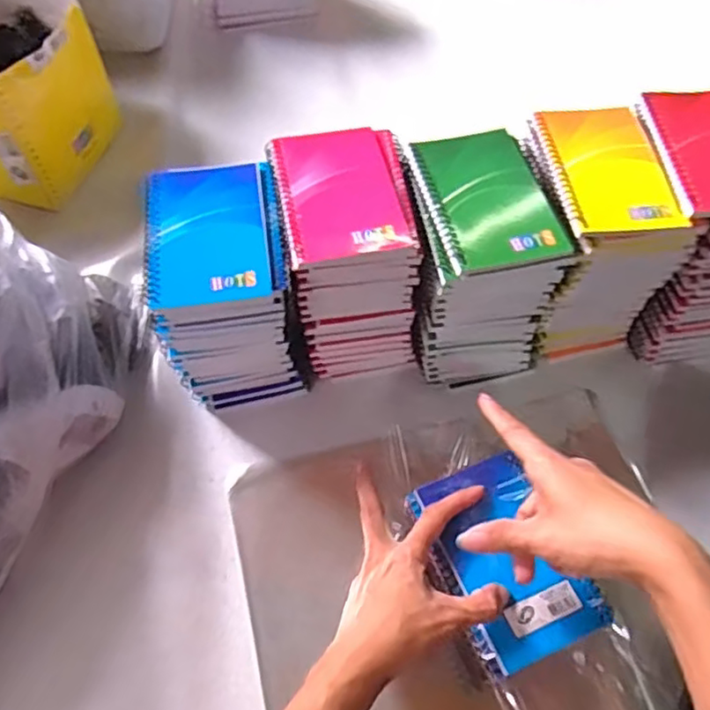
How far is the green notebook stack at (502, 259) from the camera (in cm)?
52.2
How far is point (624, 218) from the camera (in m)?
0.484
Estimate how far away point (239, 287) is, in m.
0.470
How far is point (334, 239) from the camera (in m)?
0.485
